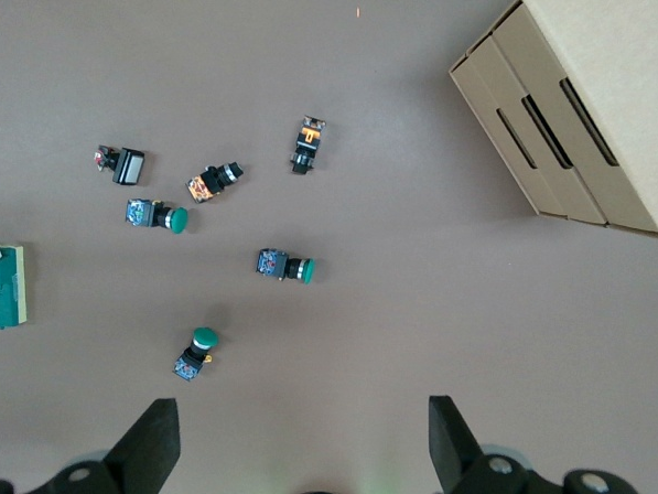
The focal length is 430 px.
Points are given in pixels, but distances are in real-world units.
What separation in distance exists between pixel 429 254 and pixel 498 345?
0.180 m

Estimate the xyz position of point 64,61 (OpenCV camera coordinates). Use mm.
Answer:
(-374, -263, 600)

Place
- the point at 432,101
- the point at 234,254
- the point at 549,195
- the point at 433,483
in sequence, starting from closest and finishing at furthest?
the point at 549,195 < the point at 432,101 < the point at 234,254 < the point at 433,483

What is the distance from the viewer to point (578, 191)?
0.453 meters

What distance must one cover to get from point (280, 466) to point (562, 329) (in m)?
0.496

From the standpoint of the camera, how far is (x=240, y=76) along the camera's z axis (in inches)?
23.44

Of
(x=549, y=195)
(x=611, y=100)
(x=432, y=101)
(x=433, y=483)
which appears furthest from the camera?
(x=433, y=483)

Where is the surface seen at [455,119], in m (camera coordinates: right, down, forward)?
(0.177, -0.178, 0.594)

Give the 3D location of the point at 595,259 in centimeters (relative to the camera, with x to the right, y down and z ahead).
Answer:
(39.2, 1.9, 61.8)

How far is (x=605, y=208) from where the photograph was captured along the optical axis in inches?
16.66

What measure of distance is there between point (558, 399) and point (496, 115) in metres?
0.448

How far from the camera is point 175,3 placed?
1.912 ft

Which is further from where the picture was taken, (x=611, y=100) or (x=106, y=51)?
(x=106, y=51)

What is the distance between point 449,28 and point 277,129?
0.272 m

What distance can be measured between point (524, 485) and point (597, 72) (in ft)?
1.185

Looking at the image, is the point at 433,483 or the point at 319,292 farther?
the point at 433,483

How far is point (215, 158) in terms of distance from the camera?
61.5 centimetres

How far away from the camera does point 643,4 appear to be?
337mm

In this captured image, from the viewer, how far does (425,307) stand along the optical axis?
640mm

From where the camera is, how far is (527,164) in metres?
0.535

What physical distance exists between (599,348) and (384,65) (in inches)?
20.83

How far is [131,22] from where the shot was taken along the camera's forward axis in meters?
0.589
